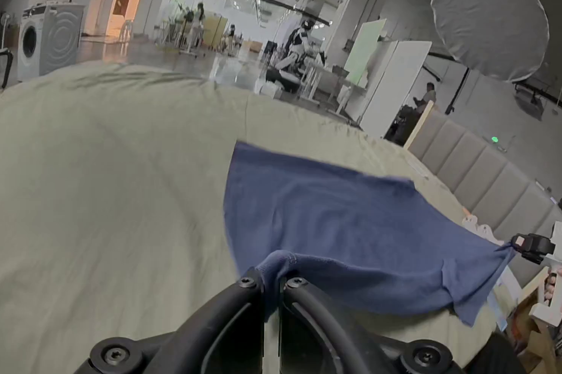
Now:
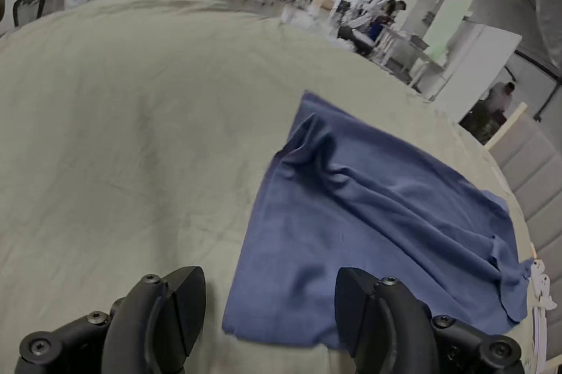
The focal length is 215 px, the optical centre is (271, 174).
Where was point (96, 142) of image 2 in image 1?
[134, 177]
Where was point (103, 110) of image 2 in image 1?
[129, 161]
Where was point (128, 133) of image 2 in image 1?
[150, 172]
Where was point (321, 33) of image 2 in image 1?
[251, 78]
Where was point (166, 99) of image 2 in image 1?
[162, 154]
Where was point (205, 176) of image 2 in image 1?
[194, 187]
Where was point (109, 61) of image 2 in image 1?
[114, 131]
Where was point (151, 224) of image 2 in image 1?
[177, 206]
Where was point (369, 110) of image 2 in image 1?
[282, 144]
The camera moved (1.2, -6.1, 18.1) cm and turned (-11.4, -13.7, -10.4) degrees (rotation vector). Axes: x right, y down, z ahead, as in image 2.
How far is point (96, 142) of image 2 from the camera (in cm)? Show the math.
In image 1: (134, 177)
Lens distortion: too large to triangulate
Depth ≈ 13.3 cm
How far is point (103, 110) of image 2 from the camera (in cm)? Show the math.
In image 1: (129, 161)
Lens distortion: too large to triangulate
Depth ≈ 15.4 cm
